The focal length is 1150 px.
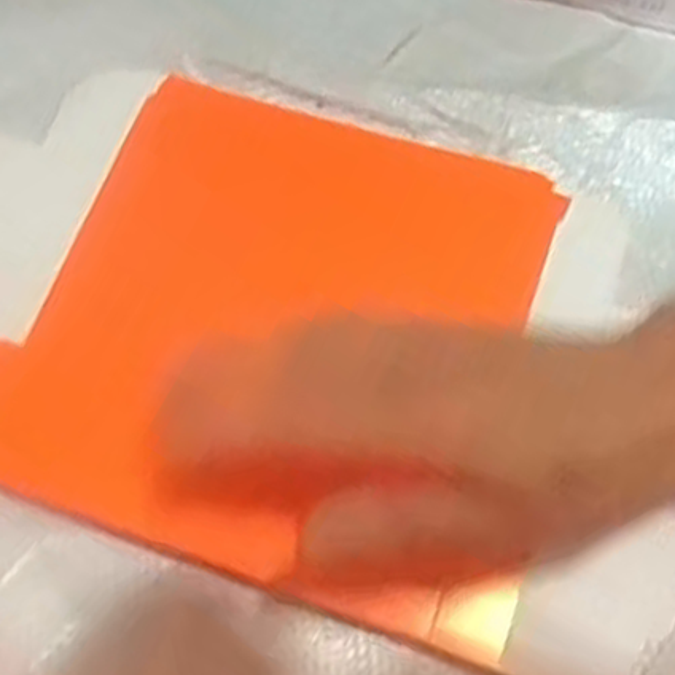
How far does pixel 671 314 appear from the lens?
0.339m

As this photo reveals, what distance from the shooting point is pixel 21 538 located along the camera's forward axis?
39.9 centimetres

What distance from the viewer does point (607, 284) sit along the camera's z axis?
1.444ft

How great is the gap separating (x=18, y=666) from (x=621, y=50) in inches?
12.96

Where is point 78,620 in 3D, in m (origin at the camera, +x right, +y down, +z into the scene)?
(-0.087, 0.094, 0.390)

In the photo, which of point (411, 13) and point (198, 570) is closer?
point (198, 570)

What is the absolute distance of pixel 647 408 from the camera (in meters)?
0.315

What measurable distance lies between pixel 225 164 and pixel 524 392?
0.175 metres

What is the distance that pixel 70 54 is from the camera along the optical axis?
466 mm

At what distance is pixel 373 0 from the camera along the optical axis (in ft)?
1.601

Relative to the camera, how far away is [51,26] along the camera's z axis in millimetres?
472

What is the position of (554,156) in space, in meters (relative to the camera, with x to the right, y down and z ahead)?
(0.087, -0.072, 0.456)

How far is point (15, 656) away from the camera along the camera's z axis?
38.7 cm

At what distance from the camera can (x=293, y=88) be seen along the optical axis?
0.464m

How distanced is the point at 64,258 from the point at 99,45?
0.103 m

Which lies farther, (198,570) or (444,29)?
(444,29)

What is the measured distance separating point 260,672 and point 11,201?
7.71 inches

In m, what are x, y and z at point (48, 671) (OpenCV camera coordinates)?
(-0.095, 0.109, 0.385)

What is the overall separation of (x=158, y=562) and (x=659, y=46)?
28.6 cm

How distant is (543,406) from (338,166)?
0.166 m
